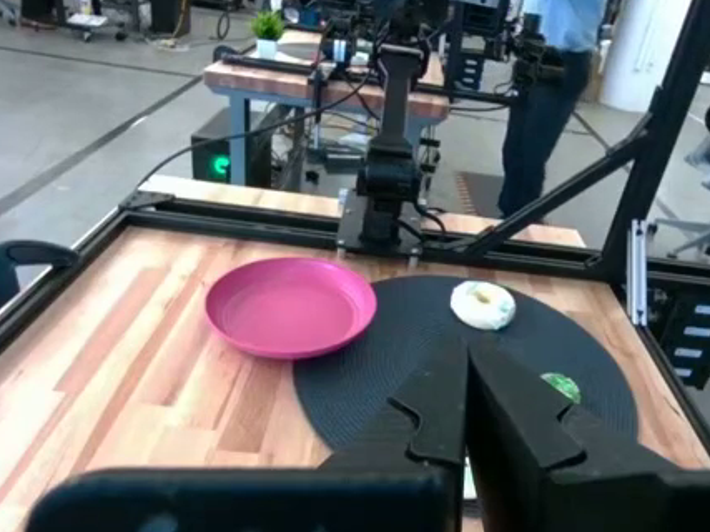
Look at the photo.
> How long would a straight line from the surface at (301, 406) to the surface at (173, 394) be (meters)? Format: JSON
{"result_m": 0.123}
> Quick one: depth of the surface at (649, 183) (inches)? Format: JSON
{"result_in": 28.2}
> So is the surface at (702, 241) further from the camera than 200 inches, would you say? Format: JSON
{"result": false}
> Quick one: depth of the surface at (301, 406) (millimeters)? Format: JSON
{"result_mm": 540}
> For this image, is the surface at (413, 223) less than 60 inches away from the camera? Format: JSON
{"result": true}
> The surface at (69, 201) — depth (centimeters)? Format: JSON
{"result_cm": 266.7}
